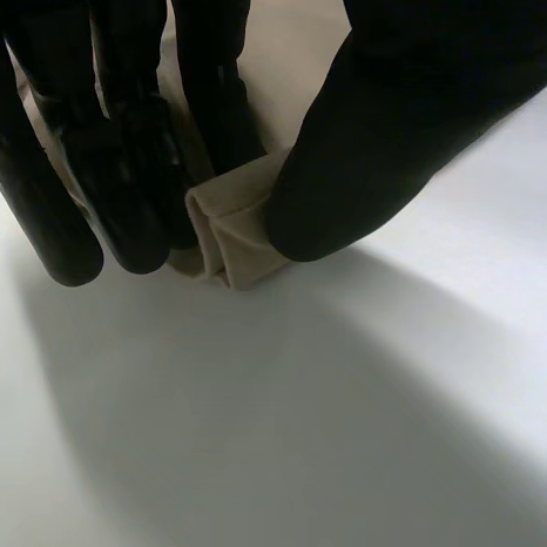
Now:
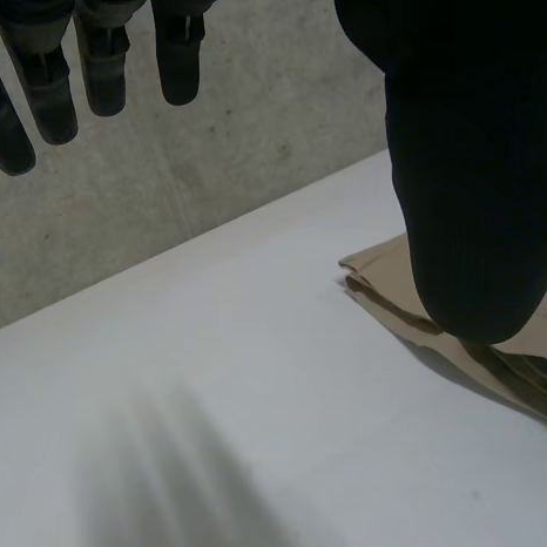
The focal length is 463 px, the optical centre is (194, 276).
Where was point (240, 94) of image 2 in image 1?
out of view
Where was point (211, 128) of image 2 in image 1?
out of view
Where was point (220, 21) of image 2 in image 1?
out of view
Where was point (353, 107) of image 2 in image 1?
out of view
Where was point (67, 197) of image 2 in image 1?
out of view
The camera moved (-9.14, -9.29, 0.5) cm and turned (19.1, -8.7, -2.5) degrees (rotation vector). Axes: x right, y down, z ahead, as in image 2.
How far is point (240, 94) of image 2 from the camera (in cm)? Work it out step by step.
In image 1: out of view, so can't triangulate
Depth by eye ≈ 75.0 cm
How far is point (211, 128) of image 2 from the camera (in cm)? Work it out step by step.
In image 1: out of view, so can't triangulate
Depth by eye ≈ 74.7 cm
